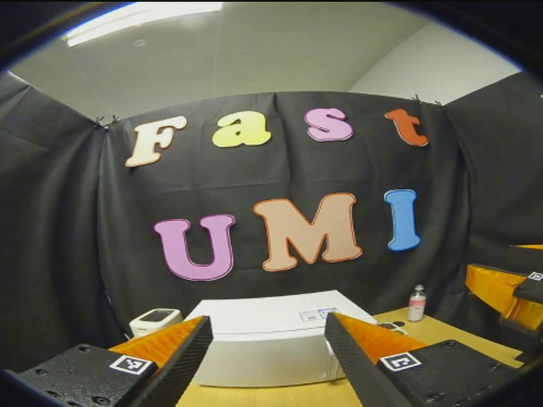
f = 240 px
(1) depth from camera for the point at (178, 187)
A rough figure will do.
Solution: About 30 inches.
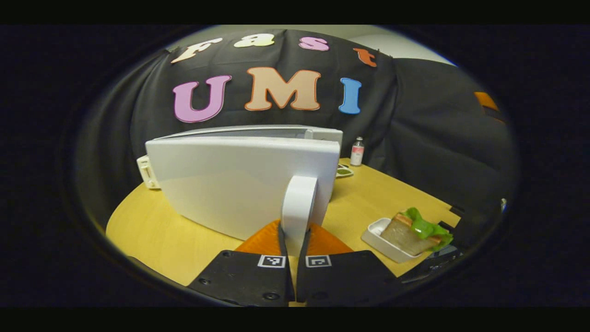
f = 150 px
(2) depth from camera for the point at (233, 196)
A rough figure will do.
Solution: About 6 inches.
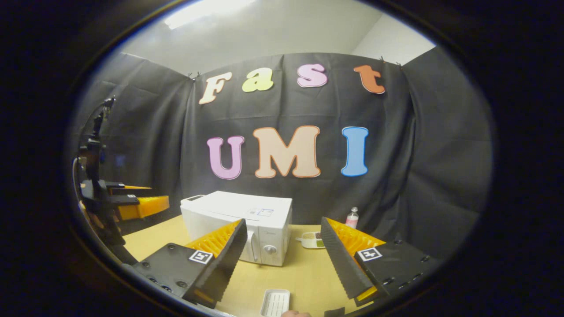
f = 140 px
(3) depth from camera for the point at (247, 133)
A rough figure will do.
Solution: About 33 inches.
